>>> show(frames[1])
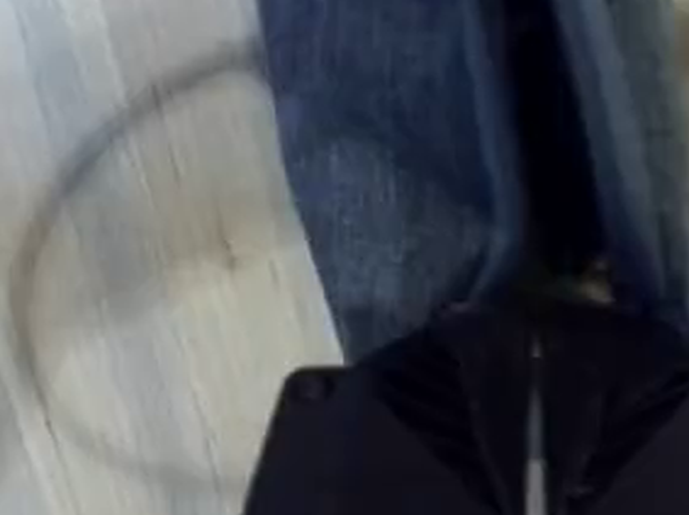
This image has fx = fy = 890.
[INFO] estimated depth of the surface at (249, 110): 25.0 cm
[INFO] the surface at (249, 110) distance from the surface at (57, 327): 8.5 cm
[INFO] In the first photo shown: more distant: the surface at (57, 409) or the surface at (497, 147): The surface at (57, 409)
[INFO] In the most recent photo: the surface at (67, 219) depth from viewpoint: 26.6 cm
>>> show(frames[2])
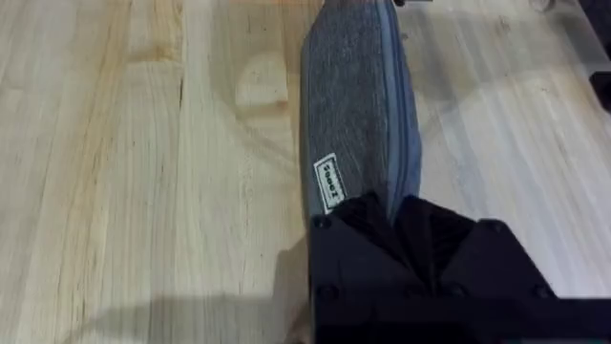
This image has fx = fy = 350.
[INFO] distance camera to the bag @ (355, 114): 22.1 cm
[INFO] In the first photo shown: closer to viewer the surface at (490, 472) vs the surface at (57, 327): The surface at (490, 472)
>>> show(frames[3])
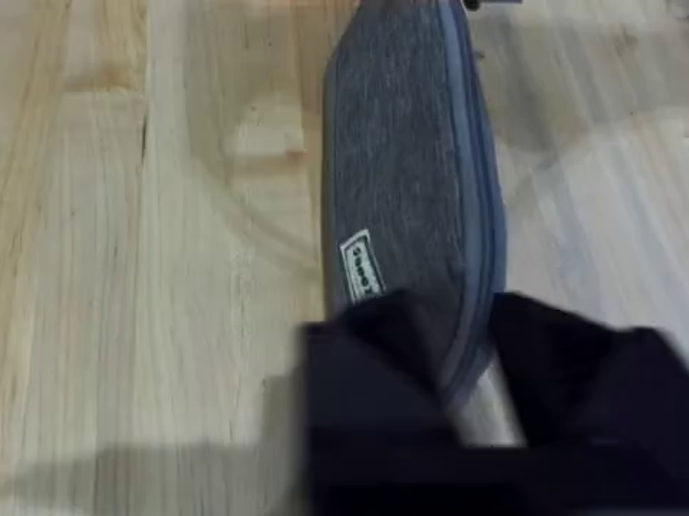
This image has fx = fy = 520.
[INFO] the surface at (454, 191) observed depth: 20.4 cm
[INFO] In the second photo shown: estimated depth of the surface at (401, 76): 21.3 cm
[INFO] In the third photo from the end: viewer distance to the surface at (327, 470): 14.8 cm
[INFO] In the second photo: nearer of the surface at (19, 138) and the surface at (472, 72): The surface at (19, 138)
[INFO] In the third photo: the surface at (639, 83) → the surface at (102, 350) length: 38.1 cm
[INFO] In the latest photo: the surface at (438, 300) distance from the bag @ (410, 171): 5.5 cm
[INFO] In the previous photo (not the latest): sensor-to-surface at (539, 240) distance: 28.2 cm
